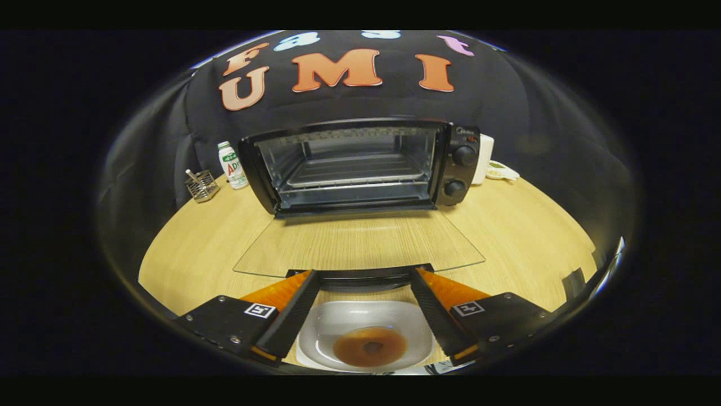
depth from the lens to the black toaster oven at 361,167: 40.5 centimeters
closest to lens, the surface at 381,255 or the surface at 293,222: the surface at 381,255
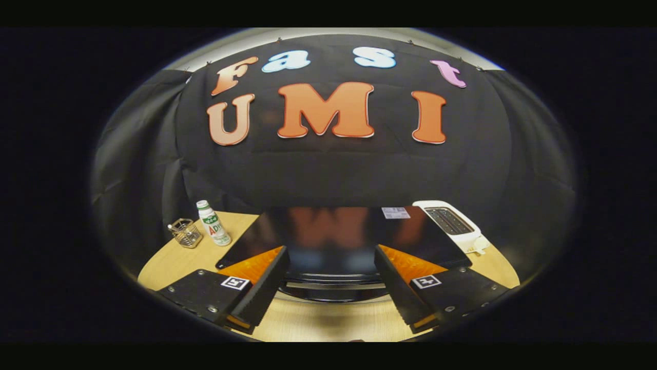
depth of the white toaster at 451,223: 39.7 centimeters
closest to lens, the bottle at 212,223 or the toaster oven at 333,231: the toaster oven
